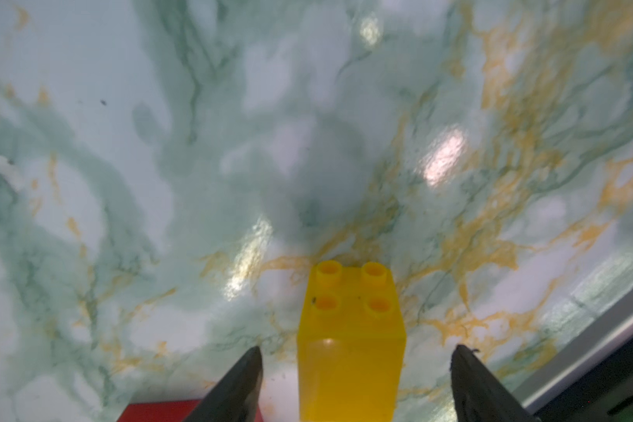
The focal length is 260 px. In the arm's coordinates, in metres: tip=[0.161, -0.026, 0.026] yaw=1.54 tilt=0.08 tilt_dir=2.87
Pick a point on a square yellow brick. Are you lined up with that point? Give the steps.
Square yellow brick: at (351, 337)
Spot straight below the gripper: (350, 361)
Gap right in the image ≈ 0.000 m
Gap up in the image ≈ 0.025 m
Image right, in the arm's axes = (cos(yaw), sin(yaw)) = (cos(1.54), sin(1.54)) = (0.031, 1.000)
Image up, in the arm's axes = (-sin(yaw), cos(yaw)) = (-1.000, 0.031)
Move = gap right * image right + gap up * image up = 0.000 * (0.031, 1.000) + 0.025 * (-1.000, 0.031) = (-0.025, 0.001) m
New position = tip + move = (0.161, -0.026) + (-0.025, 0.001) = (0.136, -0.025) m
Distance to move = sqrt((-0.025)^2 + 0.001^2) = 0.025 m
Lined up (within 0.02 m)? 0.025 >= 0.02, so no
